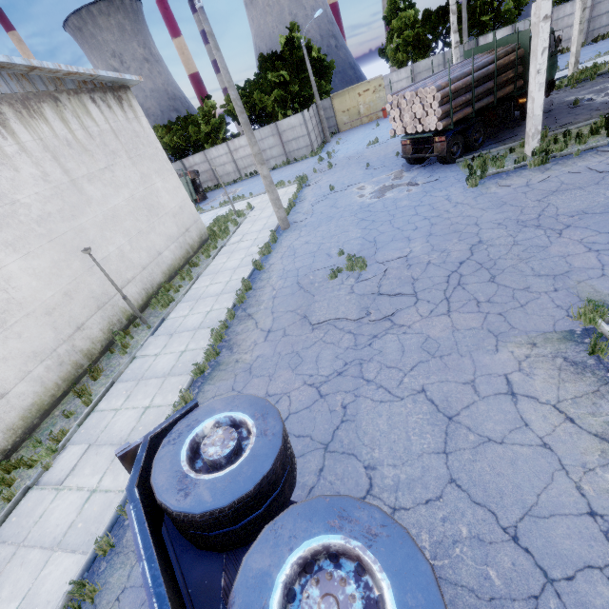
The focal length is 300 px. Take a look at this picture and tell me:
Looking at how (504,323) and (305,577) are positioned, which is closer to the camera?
(305,577)

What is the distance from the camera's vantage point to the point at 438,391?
218 inches

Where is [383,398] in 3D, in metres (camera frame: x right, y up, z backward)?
(1.50, -1.79, -5.82)

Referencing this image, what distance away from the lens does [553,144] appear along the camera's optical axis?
12.7 m

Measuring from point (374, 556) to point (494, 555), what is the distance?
9.49ft

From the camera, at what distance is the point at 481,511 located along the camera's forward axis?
3994 mm

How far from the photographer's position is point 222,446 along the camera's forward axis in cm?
285

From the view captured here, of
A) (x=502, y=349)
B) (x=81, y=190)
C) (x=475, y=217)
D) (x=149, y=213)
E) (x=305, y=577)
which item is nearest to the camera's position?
(x=305, y=577)

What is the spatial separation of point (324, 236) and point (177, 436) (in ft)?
35.9

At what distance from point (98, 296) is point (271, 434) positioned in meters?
11.1

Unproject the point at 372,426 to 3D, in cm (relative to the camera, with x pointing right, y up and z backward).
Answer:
(121, -218, -543)

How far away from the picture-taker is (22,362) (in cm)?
870

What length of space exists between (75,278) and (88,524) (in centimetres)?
794

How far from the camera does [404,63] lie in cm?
3741

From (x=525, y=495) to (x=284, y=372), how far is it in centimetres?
479

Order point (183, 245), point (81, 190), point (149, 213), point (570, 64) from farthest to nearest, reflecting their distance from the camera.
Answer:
point (570, 64), point (183, 245), point (149, 213), point (81, 190)

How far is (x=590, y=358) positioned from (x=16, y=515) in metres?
11.6

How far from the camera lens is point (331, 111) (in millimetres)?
35125

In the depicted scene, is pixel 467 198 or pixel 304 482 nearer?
pixel 304 482

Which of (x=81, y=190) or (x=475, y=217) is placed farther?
(x=81, y=190)

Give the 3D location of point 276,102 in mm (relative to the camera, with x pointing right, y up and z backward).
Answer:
(-2760, 19880, -29938)

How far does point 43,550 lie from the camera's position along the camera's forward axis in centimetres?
564

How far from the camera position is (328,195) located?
17469 mm
